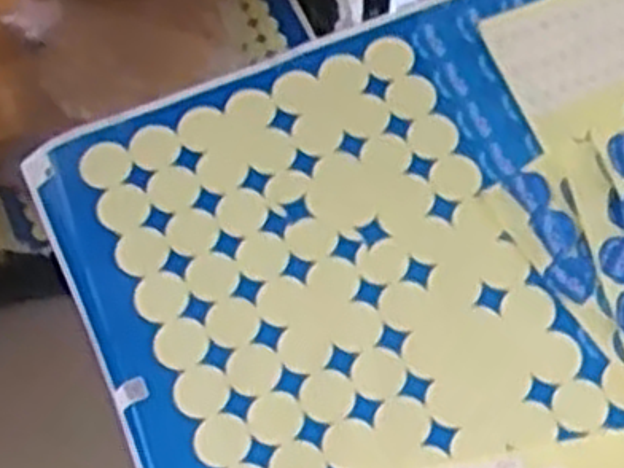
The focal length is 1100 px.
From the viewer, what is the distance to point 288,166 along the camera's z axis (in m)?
0.63

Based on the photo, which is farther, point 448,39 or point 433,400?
point 448,39

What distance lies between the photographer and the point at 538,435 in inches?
21.96

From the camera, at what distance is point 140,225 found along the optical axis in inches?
24.38

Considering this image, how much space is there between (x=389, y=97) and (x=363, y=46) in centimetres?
4.2

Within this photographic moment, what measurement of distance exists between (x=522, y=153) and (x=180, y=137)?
197 millimetres

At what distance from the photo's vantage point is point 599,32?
664 millimetres

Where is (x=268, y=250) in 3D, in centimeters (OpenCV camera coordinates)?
(-2.4, 1.0, 61.1)

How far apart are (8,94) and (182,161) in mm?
719

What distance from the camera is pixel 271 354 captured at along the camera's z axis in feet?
1.92

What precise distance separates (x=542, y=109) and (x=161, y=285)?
0.24 m

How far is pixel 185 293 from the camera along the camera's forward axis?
60.0 cm

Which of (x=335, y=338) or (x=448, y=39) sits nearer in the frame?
(x=335, y=338)

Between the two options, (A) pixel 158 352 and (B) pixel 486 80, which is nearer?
(A) pixel 158 352

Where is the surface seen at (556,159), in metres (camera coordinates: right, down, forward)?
(0.138, -0.041, 0.624)

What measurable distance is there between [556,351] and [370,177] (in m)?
0.14

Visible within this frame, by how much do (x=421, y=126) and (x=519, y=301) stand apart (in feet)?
0.40

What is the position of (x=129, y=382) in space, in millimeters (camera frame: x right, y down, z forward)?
(-96, 79, 577)

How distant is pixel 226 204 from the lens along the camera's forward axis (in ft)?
2.05

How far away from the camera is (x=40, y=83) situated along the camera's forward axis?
1.28 metres

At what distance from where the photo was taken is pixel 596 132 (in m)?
0.63
